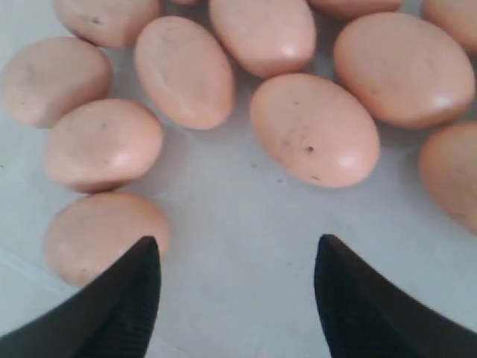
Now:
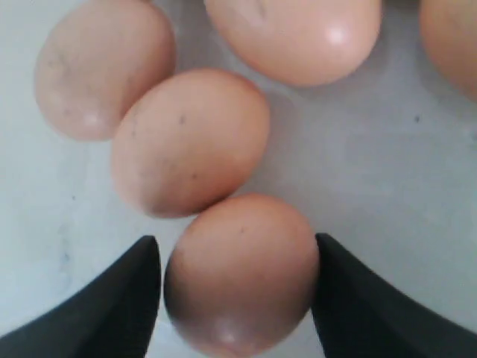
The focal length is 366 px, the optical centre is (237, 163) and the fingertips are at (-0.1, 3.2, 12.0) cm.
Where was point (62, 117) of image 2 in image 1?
[18, 106]
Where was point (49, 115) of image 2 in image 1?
[7, 102]
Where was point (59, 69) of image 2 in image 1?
[25, 74]
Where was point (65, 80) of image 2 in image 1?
[27, 82]
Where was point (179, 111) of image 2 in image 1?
[102, 120]
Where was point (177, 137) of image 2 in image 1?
[98, 136]
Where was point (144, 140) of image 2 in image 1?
[75, 134]
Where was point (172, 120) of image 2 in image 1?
[97, 125]
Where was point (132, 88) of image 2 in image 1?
[75, 99]
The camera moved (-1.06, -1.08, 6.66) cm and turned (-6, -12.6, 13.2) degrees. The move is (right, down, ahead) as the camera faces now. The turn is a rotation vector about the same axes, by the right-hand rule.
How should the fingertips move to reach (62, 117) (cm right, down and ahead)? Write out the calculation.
In image 1: (18, 106)
Lens distortion: small
Without the rotation = (18, 106) rotated by (6, 12.6, -13.2) degrees = (103, 113)
Disparity in x = 103 - 62 = 41 px
Pixels from centre = 103 - 237 = -134 px
Depth = (focal length · move right - pixels from centre · move ahead) / disparity = (366 · (-1.06) - (-134) · 6.66) / 41 = (-387.96 - (-892.44)) / 41 = 504.48 / 41 = 12.3 cm
Right of the camera = (x - centre x) · depth / focal length = (62 - 237) · 12.3 / 366 = -5.9 cm
Down from the camera = (y - centre y) · depth / focal length = (117 - 163) · 12.3 / 366 = -1.5 cm
From the fingertips = (right, down, depth) - fingertips = (-5.9, -1.5, 12.3) - (-0.1, 3.2, 12.0) = (-5.8, -4.7, 0.3) cm
Between the fingers? no
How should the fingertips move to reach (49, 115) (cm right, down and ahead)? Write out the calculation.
In image 1: (7, 102)
Lens distortion: small
Without the rotation = (7, 102) rotated by (6, 12.6, -13.2) degrees = (93, 112)
Disparity in x = 93 - 49 = 44 px
Pixels from centre = 93 - 237 = -144 px
Depth = (focal length · move right - pixels from centre · move ahead) / disparity = (366 · (-1.06) - (-144) · 6.66) / 44 = (-387.96 - (-959.04)) / 44 = 571.08 / 44 = 13.0 cm
Right of the camera = (x - centre x) · depth / focal length = (49 - 237) · 13.0 / 366 = -6.7 cm
Down from the camera = (y - centre y) · depth / focal length = (115 - 163) · 13.0 / 366 = -1.7 cm
From the fingertips = (right, down, depth) - fingertips = (-6.7, -1.7, 13.0) - (-0.1, 3.2, 12.0) = (-6.6, -4.9, 1.0) cm
Between the fingers? no
